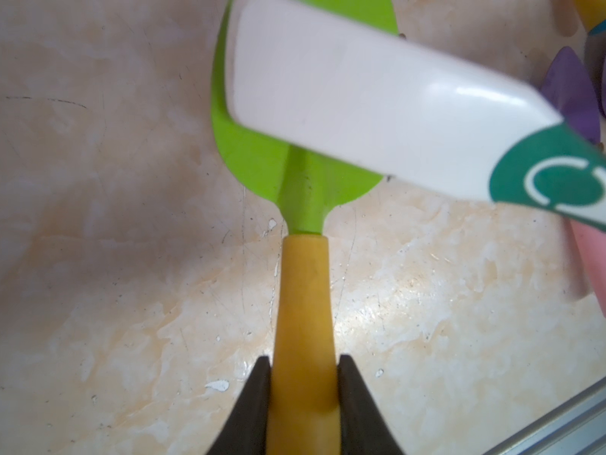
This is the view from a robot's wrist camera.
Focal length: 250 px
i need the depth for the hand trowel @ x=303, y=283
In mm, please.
Approx. 85 mm
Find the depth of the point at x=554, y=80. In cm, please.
Approx. 21.0 cm
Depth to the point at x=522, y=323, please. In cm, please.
Approx. 22.9 cm
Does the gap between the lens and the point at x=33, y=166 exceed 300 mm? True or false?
False
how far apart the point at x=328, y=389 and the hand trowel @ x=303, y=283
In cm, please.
Approx. 3.0 cm
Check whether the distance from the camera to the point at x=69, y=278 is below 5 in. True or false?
False
